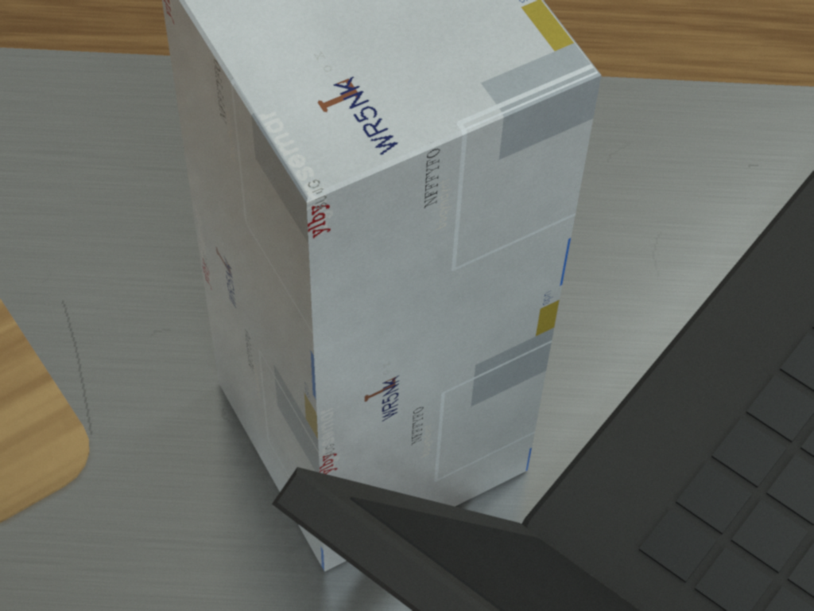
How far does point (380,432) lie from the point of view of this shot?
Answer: 43.8 centimetres.
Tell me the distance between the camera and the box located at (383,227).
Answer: The depth is 35.8 centimetres.
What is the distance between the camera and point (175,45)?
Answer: 38.4 centimetres, roughly.
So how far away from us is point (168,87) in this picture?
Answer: Point (168,87) sits about 58.7 centimetres away.
